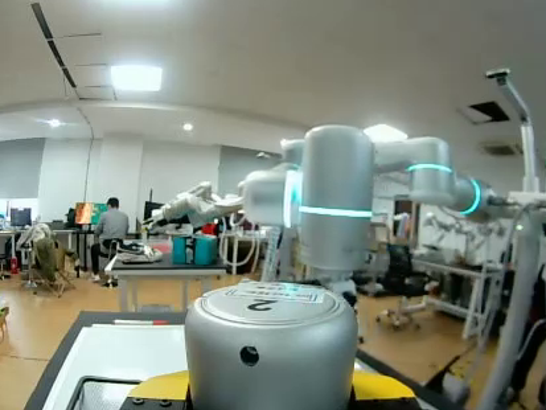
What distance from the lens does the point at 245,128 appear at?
14.958 feet

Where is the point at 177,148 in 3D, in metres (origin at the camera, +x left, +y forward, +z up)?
(1.707, 4.828, 1.062)

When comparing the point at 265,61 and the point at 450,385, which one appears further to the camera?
the point at 265,61

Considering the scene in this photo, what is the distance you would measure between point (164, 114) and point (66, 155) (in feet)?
7.060

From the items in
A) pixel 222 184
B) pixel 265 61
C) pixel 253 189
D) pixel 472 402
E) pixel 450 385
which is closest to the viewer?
pixel 253 189

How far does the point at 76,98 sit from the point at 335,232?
4224 mm

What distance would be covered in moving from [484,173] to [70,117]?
6.754 m

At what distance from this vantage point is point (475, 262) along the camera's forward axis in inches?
103.36

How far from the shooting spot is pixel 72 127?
3779 millimetres

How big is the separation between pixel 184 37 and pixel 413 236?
4.577 meters

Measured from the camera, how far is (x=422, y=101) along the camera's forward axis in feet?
9.419

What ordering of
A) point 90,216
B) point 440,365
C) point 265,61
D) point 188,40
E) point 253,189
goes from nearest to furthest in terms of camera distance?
1. point 253,189
2. point 440,365
3. point 188,40
4. point 265,61
5. point 90,216

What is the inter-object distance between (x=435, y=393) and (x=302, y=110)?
3879mm

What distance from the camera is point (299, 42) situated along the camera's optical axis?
225.0 centimetres

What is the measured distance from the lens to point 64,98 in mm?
2912

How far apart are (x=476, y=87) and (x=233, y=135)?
3.865 meters

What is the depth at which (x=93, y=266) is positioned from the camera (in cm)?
361.6

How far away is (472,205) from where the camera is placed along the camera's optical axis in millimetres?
732

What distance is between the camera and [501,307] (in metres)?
2.589

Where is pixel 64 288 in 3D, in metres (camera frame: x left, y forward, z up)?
(2.883, 2.931, -1.004)

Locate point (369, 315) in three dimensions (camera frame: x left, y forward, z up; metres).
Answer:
(-1.182, 3.065, -1.310)

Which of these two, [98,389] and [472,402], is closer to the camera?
[98,389]

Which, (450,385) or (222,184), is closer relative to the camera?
(450,385)
